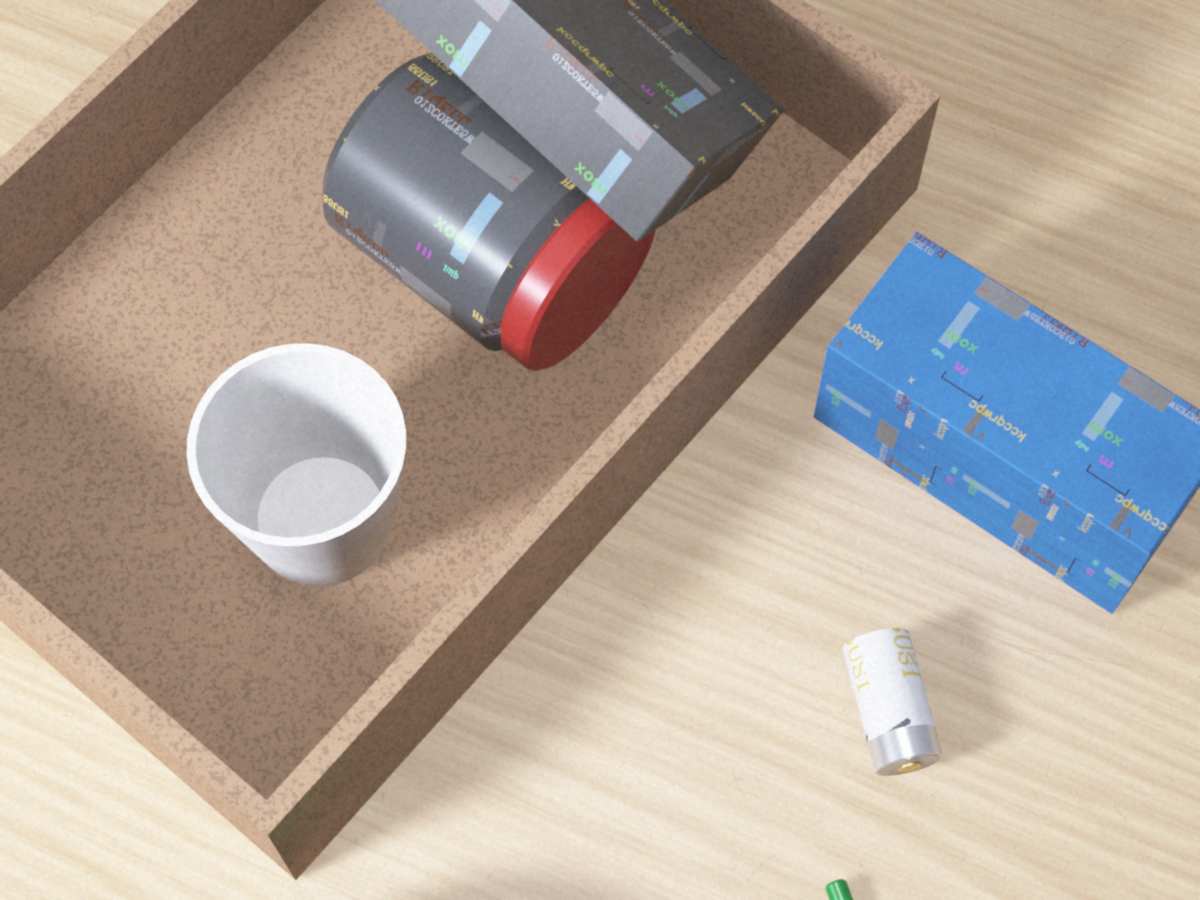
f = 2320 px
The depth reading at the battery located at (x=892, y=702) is 86 cm.
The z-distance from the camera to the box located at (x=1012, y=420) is 85 cm.
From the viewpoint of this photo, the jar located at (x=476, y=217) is 87 cm away.
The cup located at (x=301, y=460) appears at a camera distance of 92 cm.
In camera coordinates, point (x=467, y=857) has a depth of 86 cm.
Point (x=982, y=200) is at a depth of 97 cm.
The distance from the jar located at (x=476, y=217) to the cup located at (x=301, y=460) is 13 cm.
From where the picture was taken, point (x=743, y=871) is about 86 cm away.
